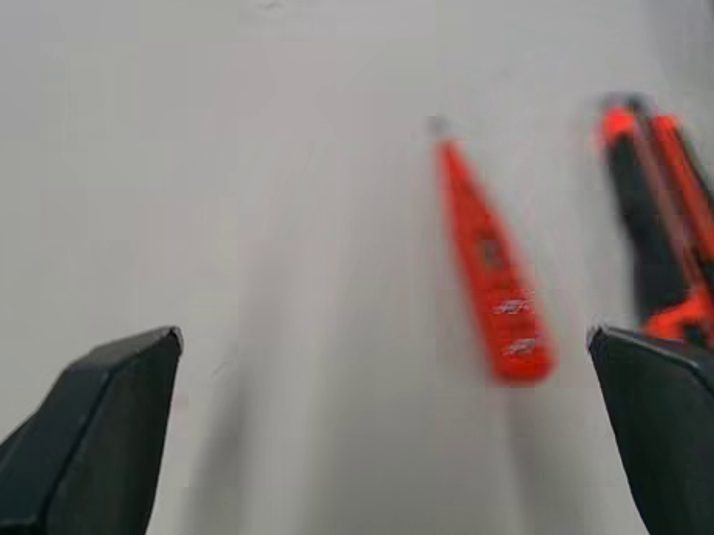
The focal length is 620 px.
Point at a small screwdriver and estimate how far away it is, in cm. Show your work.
Location: (492, 274)
Endpoints: (458, 268), (514, 251)
Size in pixels = √((514 - 458)² + (268 - 251)²) = 59 px
Actual size ≈ 1.8 cm
Depth = focal length × actual size / size in pixels = 620 × 1.8 / 59 = 18.9 cm
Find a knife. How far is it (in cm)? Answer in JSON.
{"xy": [693, 245], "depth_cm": 19.7}
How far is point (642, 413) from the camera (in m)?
0.087
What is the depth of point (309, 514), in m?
0.148
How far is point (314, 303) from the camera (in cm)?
18.3
